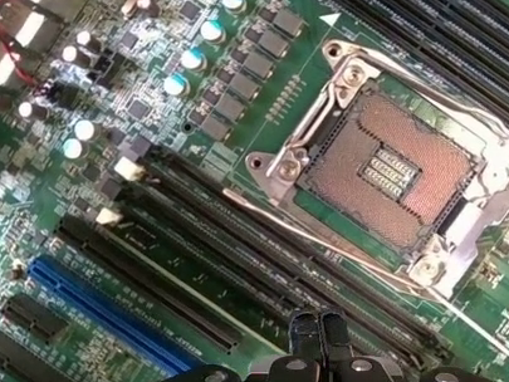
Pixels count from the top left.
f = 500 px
| object width the chip socket | 58 mm |
| the chip socket depth value | 205 mm |
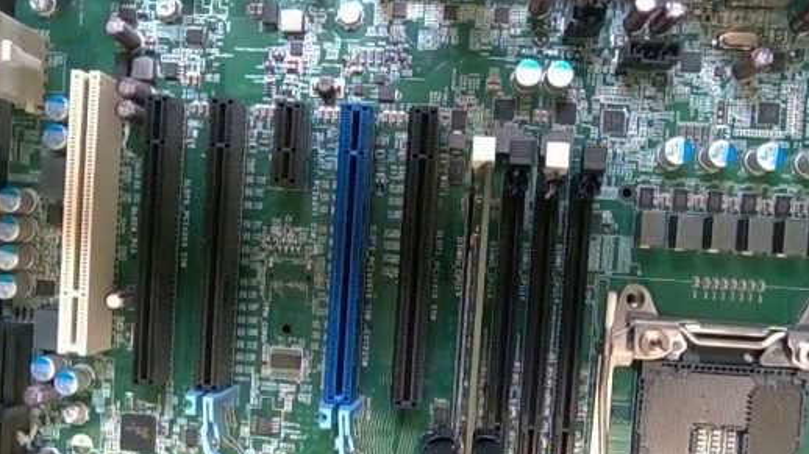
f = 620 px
| the motherboard depth value | 187 mm |
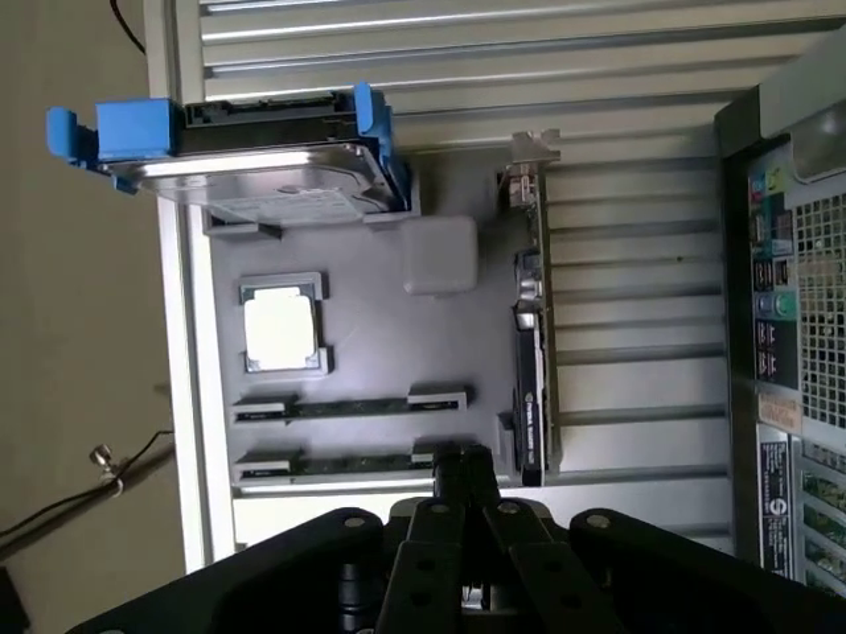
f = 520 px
| the square silver processor @ (283,349) depth value | 317 mm |
